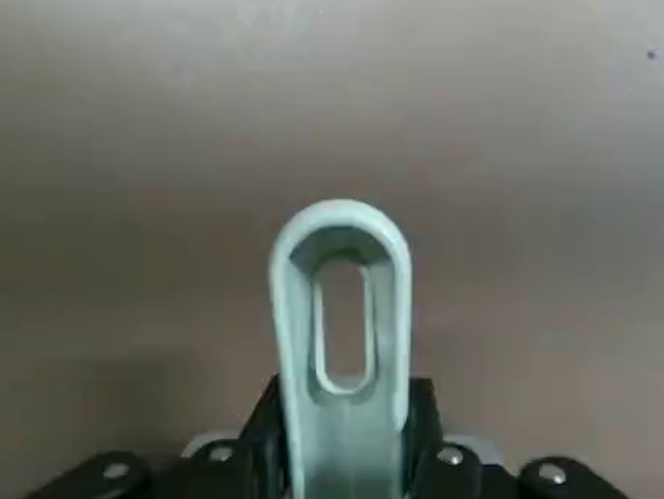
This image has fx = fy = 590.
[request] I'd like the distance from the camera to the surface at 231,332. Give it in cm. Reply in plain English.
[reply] Depth: 23.5 cm.
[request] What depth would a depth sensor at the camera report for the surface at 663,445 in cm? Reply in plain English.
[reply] I'd say 22.2 cm.
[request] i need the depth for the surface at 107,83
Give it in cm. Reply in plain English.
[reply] Its depth is about 24.0 cm.
